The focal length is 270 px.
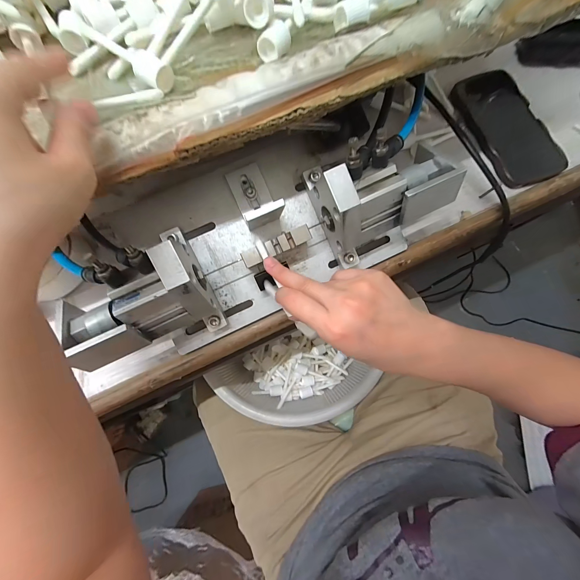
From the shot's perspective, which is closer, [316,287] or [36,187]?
[36,187]

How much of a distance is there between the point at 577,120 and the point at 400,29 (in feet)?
1.183

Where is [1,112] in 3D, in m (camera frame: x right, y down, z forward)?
(-0.127, -0.078, 0.117)

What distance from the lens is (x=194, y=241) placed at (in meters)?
0.276

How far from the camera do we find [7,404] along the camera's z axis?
0.134 m

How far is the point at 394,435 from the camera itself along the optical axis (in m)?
0.387

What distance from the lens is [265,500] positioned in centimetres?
37.4

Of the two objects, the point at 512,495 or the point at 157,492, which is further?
the point at 157,492

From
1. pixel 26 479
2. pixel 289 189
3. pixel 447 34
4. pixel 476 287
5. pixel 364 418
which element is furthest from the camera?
pixel 476 287

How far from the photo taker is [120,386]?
0.935ft

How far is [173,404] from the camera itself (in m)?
0.930

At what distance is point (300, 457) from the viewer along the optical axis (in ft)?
1.326

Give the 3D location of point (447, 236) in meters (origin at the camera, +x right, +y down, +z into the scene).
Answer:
(0.185, -0.063, 0.313)

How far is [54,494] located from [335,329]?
0.201 m

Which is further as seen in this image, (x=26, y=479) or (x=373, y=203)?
(x=373, y=203)

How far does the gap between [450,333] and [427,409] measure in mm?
230

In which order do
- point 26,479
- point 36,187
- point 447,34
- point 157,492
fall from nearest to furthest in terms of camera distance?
point 36,187 → point 26,479 → point 447,34 → point 157,492

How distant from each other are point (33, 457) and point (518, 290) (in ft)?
4.842

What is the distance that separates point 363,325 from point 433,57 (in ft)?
0.687

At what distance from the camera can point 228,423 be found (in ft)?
1.442

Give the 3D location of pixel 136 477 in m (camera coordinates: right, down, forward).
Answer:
(-0.508, 0.622, 0.882)

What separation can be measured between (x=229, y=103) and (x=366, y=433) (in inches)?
17.26

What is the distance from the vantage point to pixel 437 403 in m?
0.384
